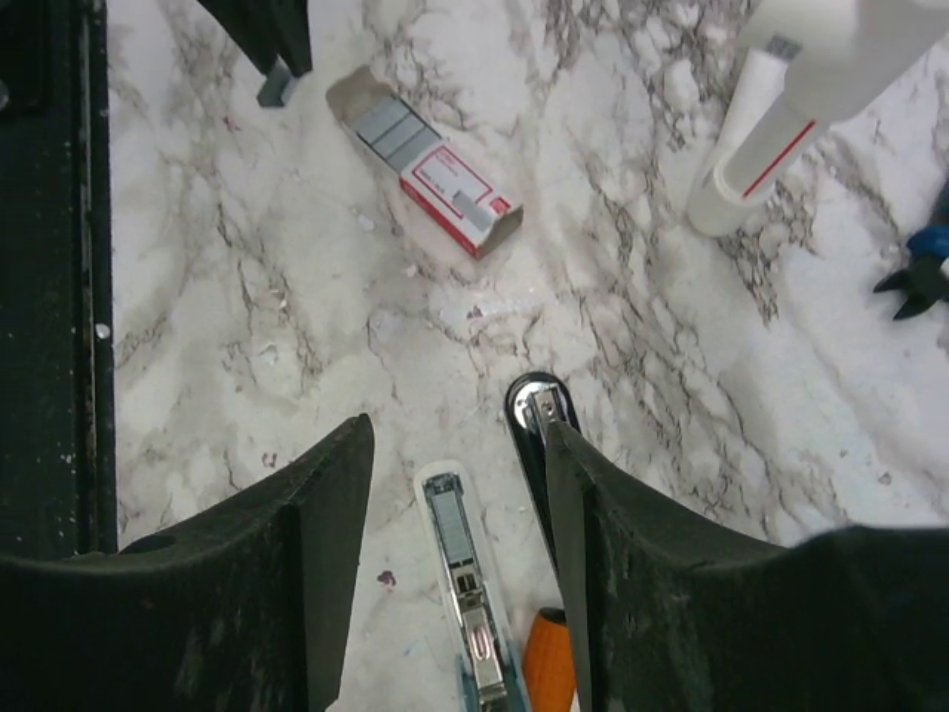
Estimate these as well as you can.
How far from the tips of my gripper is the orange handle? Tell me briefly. 7.1 inches away.
